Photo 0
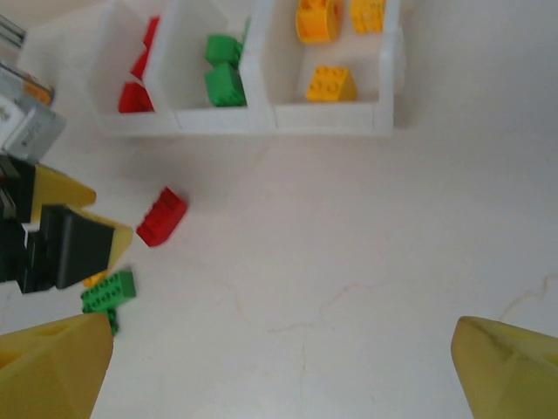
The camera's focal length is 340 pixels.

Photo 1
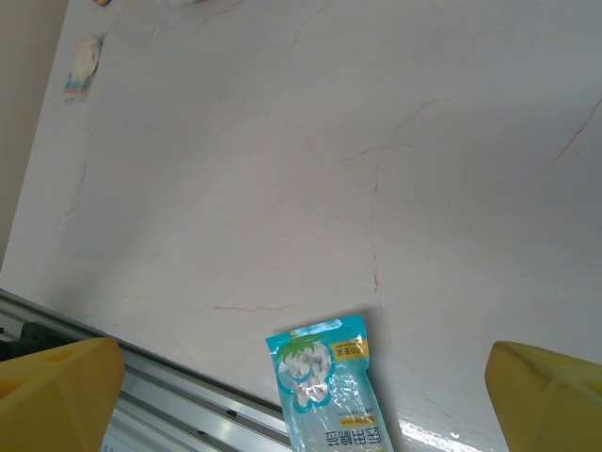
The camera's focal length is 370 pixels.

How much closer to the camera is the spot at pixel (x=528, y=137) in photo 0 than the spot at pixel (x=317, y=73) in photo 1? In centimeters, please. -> 9.5 cm
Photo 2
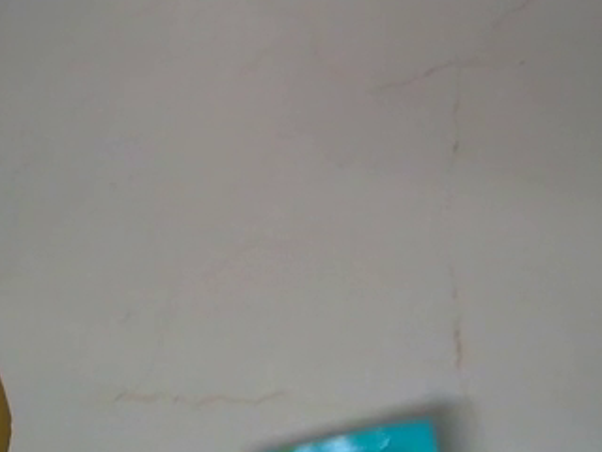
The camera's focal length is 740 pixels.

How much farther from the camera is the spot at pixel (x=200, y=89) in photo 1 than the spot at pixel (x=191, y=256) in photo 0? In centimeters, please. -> 7.4 cm
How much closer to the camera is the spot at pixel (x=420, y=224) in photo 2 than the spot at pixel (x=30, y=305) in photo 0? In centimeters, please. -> 17.3 cm
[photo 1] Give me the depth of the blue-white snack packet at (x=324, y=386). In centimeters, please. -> approx. 27.9 cm
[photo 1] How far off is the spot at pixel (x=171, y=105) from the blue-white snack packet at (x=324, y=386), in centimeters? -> approx. 38.0 cm
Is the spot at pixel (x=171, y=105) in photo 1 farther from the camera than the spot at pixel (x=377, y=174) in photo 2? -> yes
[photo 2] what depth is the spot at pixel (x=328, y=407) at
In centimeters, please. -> approx. 30.8 cm
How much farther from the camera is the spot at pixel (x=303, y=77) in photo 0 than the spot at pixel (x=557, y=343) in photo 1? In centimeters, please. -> 13.1 cm
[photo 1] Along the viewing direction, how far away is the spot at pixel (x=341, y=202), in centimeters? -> approx. 31.8 cm
